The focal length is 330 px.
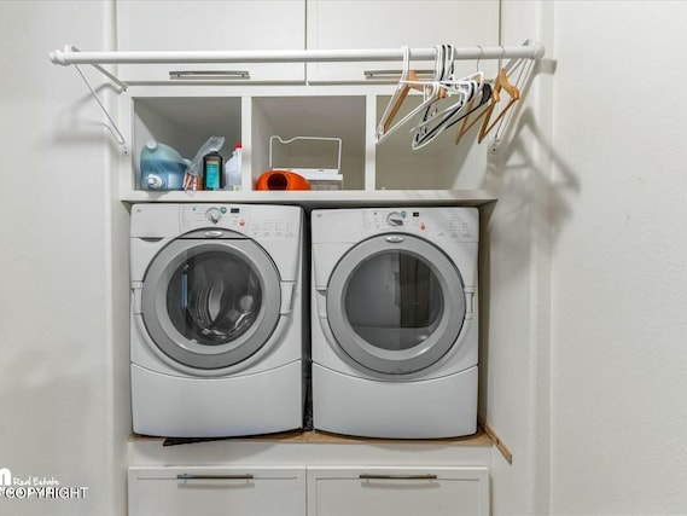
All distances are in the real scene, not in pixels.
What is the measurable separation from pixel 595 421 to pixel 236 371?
107cm

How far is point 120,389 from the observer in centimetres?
118

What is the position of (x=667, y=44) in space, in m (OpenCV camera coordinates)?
(0.58, -0.39, 0.61)

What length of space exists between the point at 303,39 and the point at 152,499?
173cm

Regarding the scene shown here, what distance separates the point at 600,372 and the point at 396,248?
2.19 feet

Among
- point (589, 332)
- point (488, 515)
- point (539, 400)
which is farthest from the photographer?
point (488, 515)

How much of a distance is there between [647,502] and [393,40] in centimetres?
141

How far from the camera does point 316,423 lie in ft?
4.14

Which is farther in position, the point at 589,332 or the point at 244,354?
the point at 244,354

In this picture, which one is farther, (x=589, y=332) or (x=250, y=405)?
(x=250, y=405)

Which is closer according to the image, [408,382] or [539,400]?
[539,400]

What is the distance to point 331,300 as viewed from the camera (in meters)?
1.23

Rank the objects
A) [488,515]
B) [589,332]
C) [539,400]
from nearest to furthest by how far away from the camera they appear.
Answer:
[589,332], [539,400], [488,515]

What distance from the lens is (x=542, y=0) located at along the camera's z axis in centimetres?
93

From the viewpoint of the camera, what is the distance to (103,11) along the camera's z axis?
111 centimetres

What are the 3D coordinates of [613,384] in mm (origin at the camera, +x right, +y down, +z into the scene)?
(585, 274, 727)

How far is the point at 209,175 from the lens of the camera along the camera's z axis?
4.09 feet

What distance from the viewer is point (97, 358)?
3.73 ft

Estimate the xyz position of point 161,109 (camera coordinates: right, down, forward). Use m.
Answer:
(-0.73, -0.60, 1.33)

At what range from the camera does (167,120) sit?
4.71 feet

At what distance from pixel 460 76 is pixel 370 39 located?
35 centimetres

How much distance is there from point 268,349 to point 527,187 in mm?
1014

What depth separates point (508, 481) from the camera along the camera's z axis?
43.0 inches
